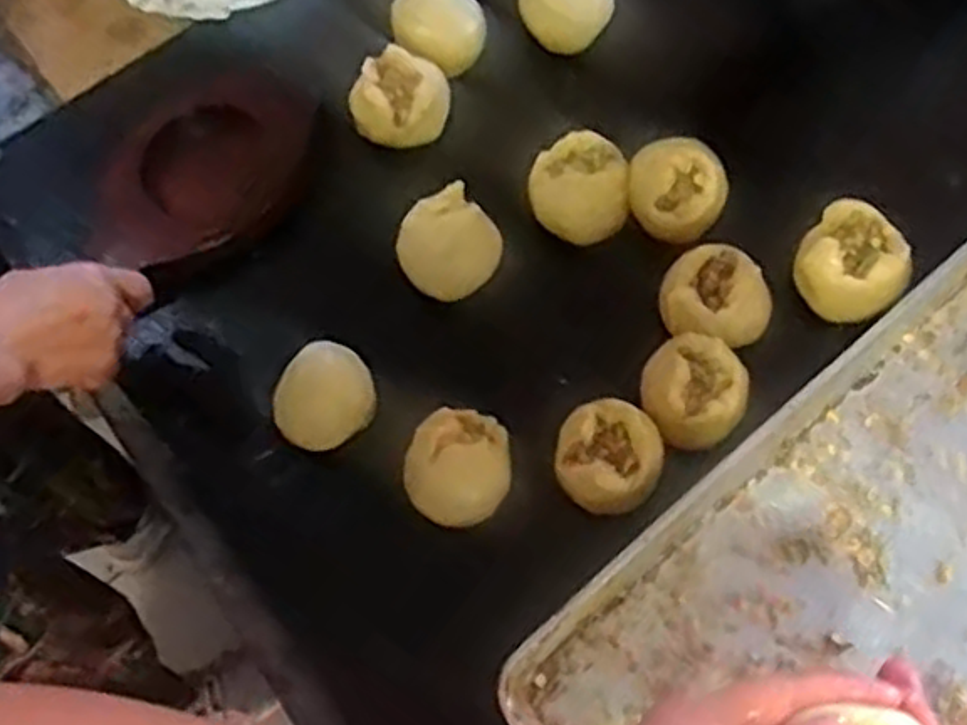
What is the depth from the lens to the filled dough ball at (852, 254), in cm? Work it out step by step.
Edge pixels: (852, 198), (852, 325)
Physical size across the line of sight ~ 9.3 cm
Size in the image = 325 - 198 = 127 px
Focal length ~ 990 px
Depth = focal length * physical size / size in the image = 990 * 9.3 / 127 = 72.5 cm
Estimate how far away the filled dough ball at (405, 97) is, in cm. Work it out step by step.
Edge pixels: (396, 44), (397, 150)
Physical size across the line of sight ~ 8.3 cm
Size in the image = sqrt((397 - 396)**2 + (150 - 44)**2) = 106 px
Depth = focal length * physical size / size in the image = 990 * 8.3 / 106 = 77.5 cm
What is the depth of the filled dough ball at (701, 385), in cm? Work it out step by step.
Edge pixels: (692, 332), (692, 451)
Physical size across the line of sight ~ 8.2 cm
Size in the image = 451 - 332 = 119 px
Depth = focal length * physical size / size in the image = 990 * 8.2 / 119 = 68.2 cm
